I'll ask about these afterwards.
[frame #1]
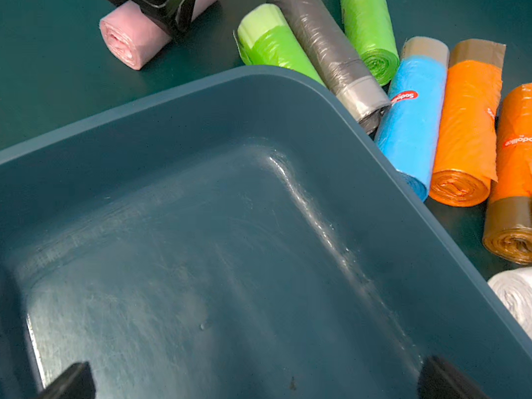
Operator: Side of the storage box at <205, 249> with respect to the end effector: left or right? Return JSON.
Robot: {"result": "left"}
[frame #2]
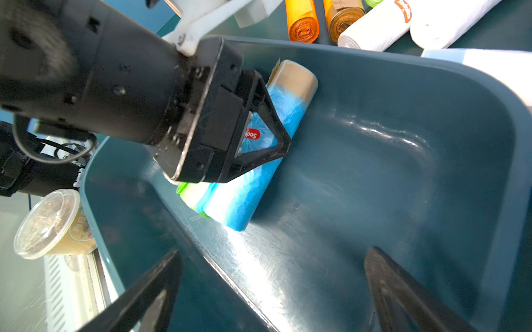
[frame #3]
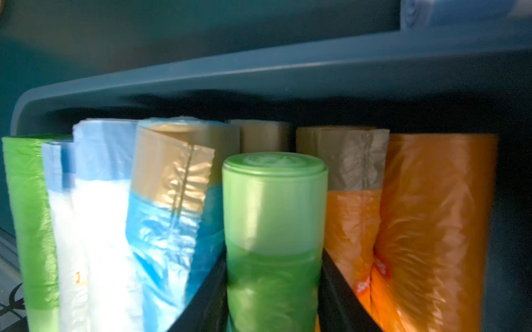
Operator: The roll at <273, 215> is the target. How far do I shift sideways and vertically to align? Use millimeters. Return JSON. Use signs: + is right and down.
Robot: {"right_mm": -2, "down_mm": -41}
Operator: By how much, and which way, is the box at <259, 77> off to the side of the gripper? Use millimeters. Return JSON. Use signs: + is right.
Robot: {"right_mm": -7}
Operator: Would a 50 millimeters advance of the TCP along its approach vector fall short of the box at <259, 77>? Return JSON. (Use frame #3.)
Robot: {"result": false}
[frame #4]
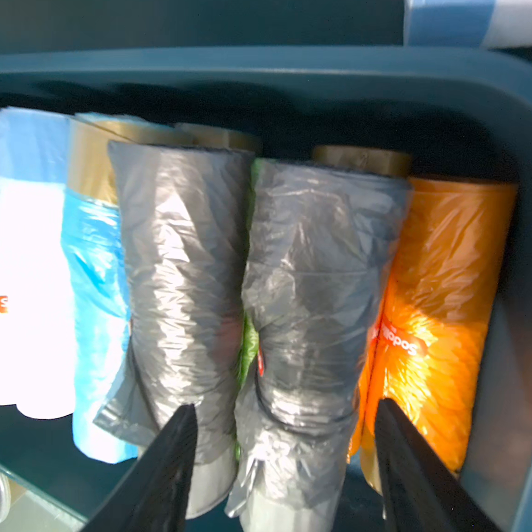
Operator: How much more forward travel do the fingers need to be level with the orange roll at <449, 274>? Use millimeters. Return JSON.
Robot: {"result_mm": 45}
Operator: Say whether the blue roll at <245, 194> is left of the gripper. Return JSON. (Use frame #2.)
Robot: {"result": true}
